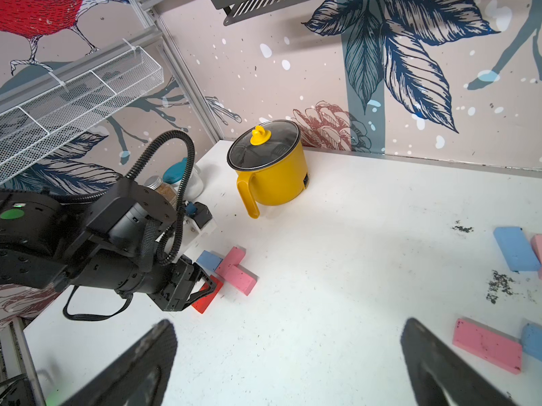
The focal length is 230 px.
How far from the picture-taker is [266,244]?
483 mm

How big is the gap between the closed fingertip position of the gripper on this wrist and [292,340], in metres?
0.292

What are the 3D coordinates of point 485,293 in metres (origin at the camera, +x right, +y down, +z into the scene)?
(0.294, 0.116, 0.291)

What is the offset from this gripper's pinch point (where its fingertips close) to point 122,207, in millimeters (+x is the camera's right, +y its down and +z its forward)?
(-161, -46, 155)

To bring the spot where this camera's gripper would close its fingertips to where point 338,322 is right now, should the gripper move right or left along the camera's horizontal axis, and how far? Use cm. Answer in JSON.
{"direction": "right", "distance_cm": 9.5}

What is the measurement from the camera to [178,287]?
0.336 meters

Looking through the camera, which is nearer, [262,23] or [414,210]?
[414,210]

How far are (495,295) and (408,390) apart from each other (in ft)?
0.550

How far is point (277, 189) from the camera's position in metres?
0.500

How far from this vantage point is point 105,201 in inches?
10.02

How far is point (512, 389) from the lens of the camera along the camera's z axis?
9.06 inches

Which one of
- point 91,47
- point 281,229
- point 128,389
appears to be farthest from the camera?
point 91,47

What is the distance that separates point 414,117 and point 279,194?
32.8cm

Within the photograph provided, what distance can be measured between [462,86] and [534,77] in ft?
0.293

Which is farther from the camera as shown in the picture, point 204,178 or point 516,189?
point 204,178

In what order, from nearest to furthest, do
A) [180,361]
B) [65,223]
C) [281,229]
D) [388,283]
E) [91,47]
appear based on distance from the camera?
[65,223], [388,283], [180,361], [281,229], [91,47]

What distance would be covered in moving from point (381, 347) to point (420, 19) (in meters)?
0.483

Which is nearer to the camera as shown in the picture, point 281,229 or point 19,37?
point 281,229

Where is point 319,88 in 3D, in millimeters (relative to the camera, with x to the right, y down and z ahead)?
(122, -262, 549)

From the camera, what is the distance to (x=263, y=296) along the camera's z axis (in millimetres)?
410

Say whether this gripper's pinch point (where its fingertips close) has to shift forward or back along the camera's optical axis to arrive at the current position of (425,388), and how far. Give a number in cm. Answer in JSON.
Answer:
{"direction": "back", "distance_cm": 1.8}

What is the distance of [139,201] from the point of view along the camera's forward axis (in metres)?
0.260

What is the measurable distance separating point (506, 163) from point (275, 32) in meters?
0.549

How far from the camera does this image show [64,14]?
1.868 feet

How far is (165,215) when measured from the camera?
28.8cm

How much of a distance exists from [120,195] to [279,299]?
0.279 metres

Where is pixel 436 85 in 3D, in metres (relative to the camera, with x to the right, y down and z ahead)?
(0.312, -0.207, 0.405)
